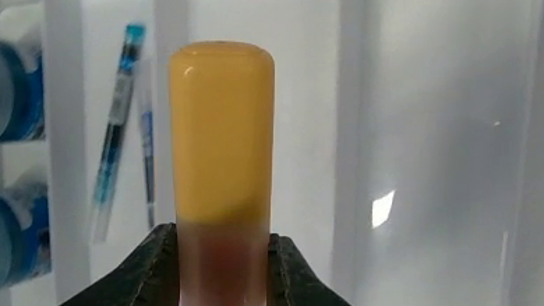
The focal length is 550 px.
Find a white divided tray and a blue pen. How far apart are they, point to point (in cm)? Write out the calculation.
White divided tray: pixel (401, 39), depth ~ 26.3 cm
Blue pen: pixel (105, 179), depth ~ 34.7 cm
Offset across the image ~ 17.6 cm
Depth offset = 34.7 - 26.3 = 8.4 cm
Straight-line distance = sqrt(offset across the image**2 + depth offset**2) = sqrt(17.6**2 + 8.4**2) = 19.5 cm
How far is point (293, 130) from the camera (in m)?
0.291
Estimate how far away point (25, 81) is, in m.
0.318
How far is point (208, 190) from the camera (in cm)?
13.0
